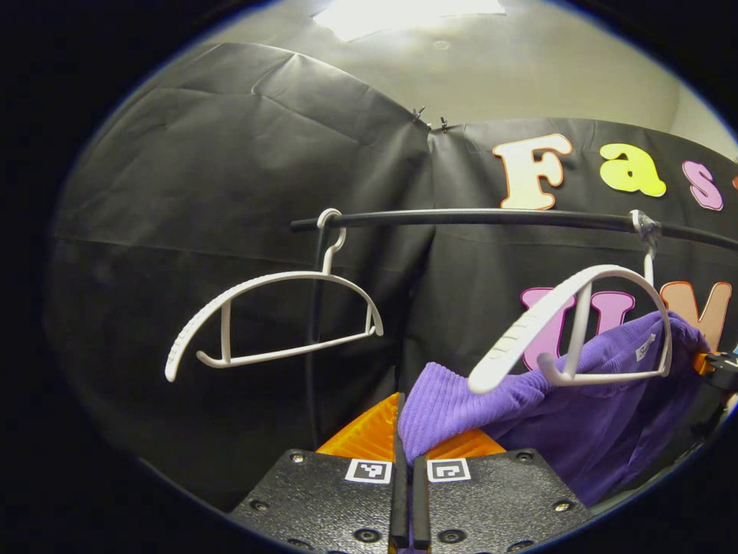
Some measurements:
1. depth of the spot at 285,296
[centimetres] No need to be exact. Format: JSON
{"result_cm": 42}
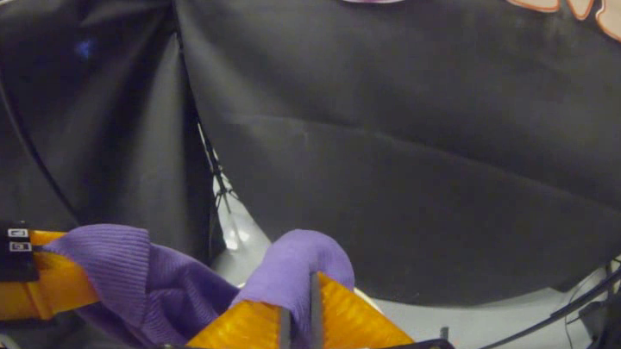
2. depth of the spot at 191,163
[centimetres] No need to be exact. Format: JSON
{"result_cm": 69}
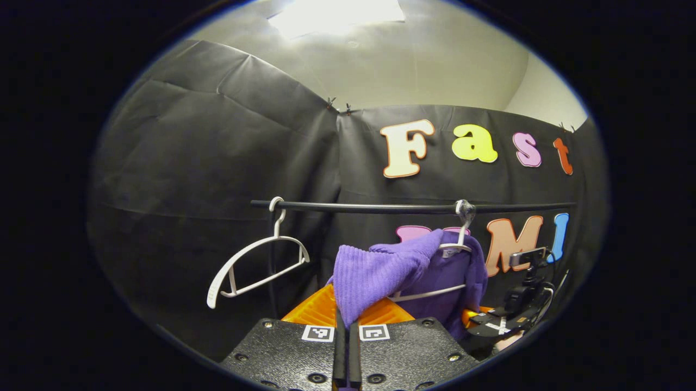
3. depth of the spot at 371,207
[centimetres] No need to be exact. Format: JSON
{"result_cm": 29}
